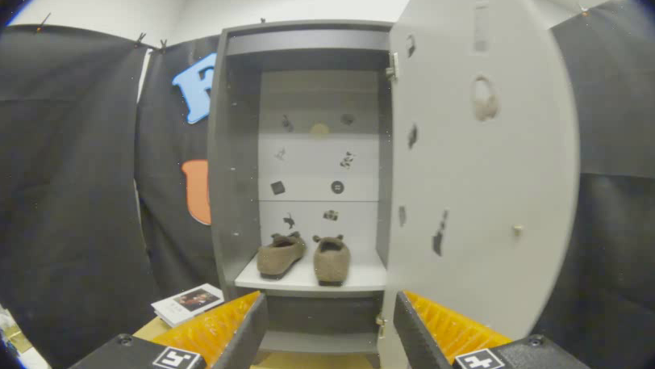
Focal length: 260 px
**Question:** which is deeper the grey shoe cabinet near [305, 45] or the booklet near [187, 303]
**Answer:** booklet

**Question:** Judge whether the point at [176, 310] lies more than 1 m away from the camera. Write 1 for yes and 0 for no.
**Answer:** 0

